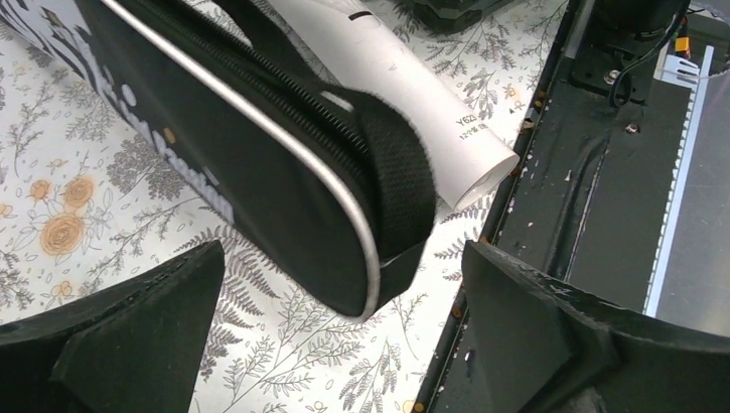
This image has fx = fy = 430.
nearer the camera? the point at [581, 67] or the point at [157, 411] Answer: point at [157, 411]
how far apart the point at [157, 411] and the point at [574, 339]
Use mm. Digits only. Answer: 91
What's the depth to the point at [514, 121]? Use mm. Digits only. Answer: 410
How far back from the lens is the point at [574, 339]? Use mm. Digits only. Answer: 78
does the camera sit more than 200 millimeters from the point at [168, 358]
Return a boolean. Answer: false
